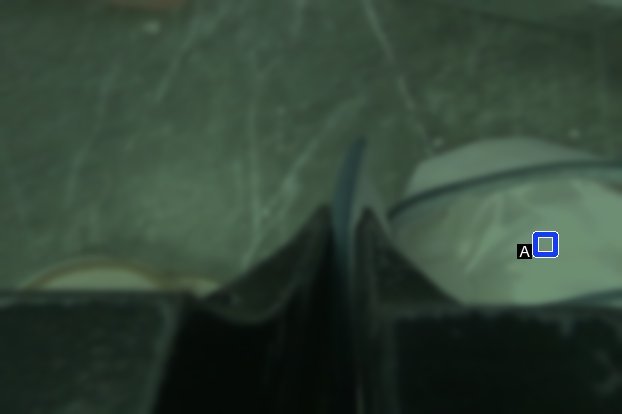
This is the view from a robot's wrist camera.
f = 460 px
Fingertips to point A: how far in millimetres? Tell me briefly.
Roughly 157 millimetres.
